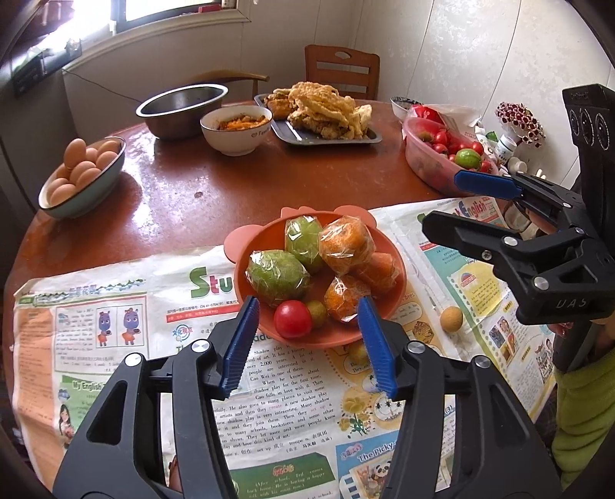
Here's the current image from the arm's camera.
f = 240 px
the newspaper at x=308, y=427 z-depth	0.140 m
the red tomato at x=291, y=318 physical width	0.027 m
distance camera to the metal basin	0.296 m
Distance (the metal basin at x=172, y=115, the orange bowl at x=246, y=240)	0.276 m
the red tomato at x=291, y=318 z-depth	0.159 m
